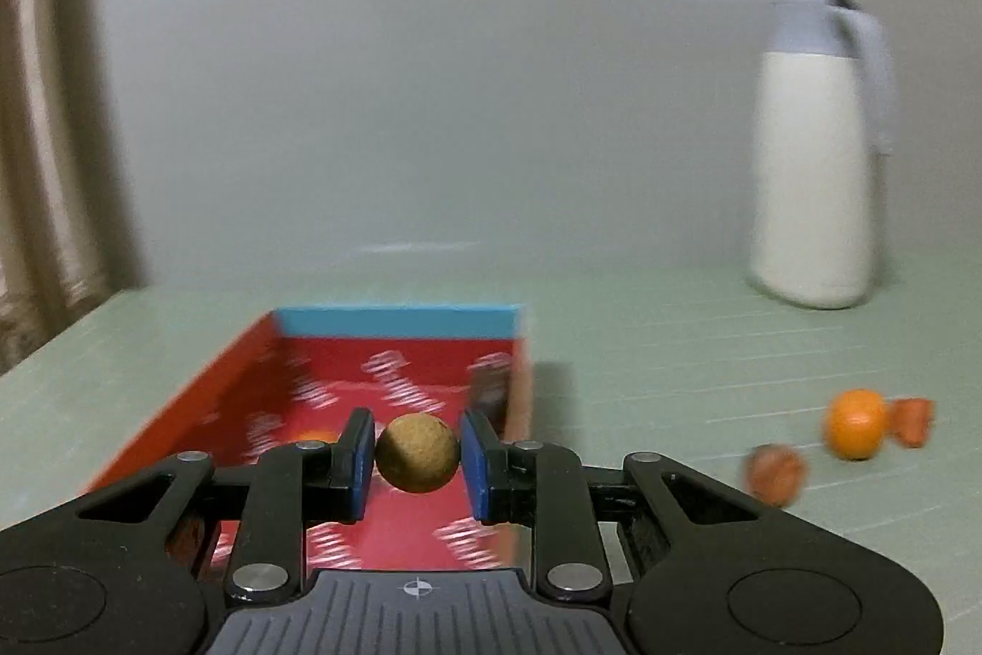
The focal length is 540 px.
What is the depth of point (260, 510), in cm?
7.6
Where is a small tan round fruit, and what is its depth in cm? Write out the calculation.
Position in the image: (416, 453)
Edges: (417, 414), (417, 493)
Size in the image = 493 - 414 = 79 px
Physical size ≈ 2.0 cm
Distance from the camera = focal length · physical size / size in the image = 540 · 2.0 / 79 = 13.7 cm
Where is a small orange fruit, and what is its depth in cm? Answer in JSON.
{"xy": [855, 417], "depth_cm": 20.2}
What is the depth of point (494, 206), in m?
0.531
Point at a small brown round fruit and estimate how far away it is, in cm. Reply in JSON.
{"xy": [775, 472], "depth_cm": 19.2}
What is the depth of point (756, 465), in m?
0.202
